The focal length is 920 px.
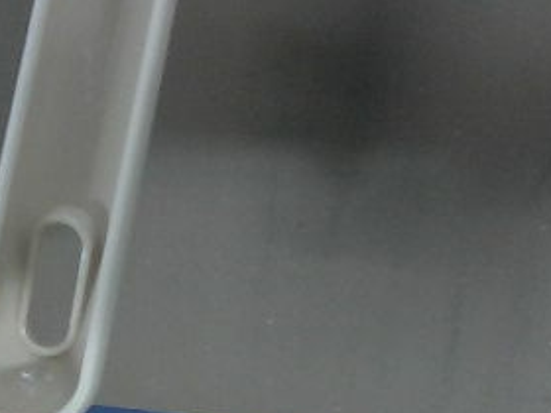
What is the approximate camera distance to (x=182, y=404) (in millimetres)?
297

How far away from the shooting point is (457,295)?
290 mm

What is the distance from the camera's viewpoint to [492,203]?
0.285 m

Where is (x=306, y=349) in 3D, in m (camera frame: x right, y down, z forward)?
(0.010, 0.045, 0.293)

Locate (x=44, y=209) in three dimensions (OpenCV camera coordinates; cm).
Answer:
(-5.1, 0.1, 19.9)

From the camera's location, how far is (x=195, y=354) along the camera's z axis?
0.963 ft

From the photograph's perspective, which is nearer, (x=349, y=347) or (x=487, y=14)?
(x=487, y=14)

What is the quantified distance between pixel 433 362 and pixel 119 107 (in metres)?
0.143

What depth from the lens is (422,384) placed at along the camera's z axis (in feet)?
0.972

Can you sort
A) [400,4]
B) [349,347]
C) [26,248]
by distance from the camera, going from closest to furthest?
[26,248]
[400,4]
[349,347]

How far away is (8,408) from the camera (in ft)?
0.626

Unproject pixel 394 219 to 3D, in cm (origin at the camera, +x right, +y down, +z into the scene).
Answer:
(3.6, 0.4, 28.5)

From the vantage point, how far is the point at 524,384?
297mm

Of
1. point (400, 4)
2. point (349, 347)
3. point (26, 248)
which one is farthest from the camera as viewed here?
point (349, 347)

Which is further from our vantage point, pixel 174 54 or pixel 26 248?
pixel 174 54

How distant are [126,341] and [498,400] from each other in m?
0.120

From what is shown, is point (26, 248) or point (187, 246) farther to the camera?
point (187, 246)

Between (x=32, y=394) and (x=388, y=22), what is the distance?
0.149 m

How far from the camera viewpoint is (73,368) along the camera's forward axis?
7.79 inches

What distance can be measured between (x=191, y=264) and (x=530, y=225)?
10.3 centimetres

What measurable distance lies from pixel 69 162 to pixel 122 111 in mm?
17

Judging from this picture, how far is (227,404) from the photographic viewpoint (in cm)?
29.7

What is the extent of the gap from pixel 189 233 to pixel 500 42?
107mm
